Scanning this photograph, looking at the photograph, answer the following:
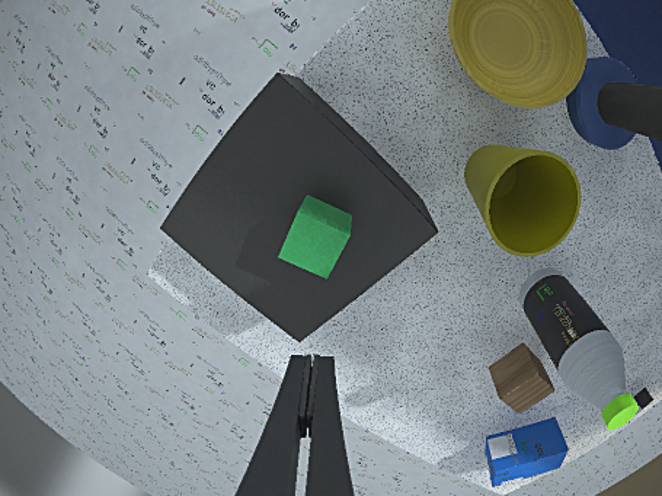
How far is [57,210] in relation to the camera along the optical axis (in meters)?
1.278

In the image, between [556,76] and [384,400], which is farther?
[384,400]

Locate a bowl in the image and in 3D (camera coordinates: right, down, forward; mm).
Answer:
(518, 40), at (157, -179, 218)

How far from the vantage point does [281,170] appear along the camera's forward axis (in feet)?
0.721

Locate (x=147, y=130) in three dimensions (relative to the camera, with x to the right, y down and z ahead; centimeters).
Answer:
(-69.0, -44.6, 109.0)

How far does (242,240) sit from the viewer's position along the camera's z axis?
0.805 ft

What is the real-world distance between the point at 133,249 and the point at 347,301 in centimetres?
139.2

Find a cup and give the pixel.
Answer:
(524, 197)

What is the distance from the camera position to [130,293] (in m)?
1.442

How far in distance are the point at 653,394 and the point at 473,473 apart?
16.20 inches

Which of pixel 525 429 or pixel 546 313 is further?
pixel 525 429

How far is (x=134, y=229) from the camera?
1281 millimetres

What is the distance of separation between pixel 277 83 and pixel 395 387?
0.374 meters

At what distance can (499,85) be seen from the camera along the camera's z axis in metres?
0.231

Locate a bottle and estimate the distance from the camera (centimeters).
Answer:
[578,345], 21.7 centimeters

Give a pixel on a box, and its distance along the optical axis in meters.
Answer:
[268, 194], 0.228 meters

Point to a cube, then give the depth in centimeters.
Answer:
[316, 236], 20.1 centimeters

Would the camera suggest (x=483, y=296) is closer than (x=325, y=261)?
No

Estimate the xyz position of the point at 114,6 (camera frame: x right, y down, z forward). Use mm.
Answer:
(-833, -926, 869)

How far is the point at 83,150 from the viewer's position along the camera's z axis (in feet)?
3.733

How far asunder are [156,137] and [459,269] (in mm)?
1186

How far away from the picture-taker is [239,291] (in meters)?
0.266

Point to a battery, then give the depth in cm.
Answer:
(642, 399), 37.6 cm
